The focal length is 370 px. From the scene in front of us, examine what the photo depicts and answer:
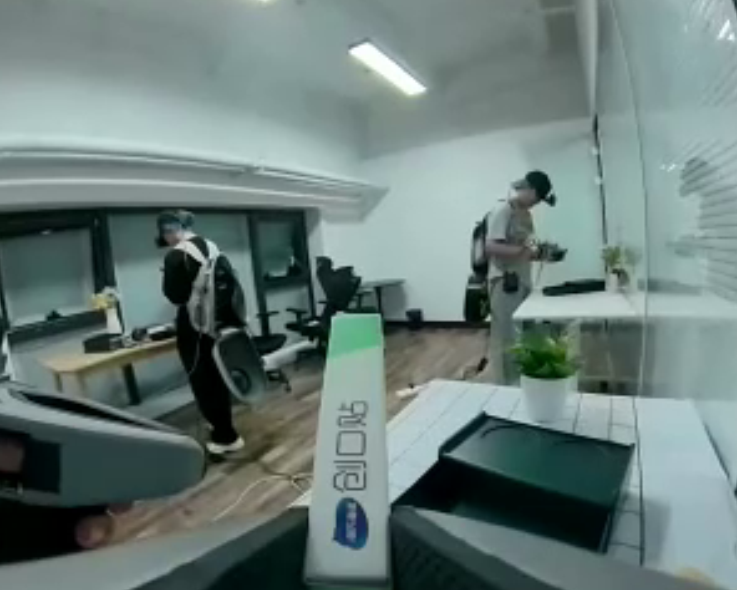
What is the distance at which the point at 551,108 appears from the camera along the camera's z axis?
393.2cm

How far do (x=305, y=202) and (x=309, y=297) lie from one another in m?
1.243

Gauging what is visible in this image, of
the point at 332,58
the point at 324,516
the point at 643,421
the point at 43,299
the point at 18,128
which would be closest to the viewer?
the point at 324,516

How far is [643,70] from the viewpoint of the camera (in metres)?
1.019

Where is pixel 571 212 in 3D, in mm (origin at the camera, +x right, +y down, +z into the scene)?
(2251, -933, 3924)

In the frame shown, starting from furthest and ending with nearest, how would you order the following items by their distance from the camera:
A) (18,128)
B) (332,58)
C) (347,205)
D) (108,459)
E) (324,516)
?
(347,205) → (332,58) → (18,128) → (108,459) → (324,516)

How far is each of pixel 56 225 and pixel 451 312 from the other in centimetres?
431.3

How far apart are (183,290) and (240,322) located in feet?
1.249

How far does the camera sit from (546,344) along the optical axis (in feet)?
2.229

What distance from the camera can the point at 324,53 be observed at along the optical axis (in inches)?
144.70

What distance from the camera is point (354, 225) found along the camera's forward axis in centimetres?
527.4

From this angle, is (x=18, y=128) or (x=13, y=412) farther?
(x=18, y=128)

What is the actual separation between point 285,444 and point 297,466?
0.325m

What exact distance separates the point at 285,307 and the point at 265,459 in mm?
2632

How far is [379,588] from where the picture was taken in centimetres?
8.4

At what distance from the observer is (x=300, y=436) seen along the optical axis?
93.07 inches

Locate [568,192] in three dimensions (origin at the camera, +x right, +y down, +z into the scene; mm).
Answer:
(2234, -1159, 3931)

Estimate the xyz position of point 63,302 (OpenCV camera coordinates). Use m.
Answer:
(-2.462, 0.022, 2.535)

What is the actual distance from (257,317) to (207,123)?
2030mm

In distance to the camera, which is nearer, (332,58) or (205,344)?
(205,344)

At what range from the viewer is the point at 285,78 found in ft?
12.950

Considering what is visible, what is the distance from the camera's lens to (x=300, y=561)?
0.088 m
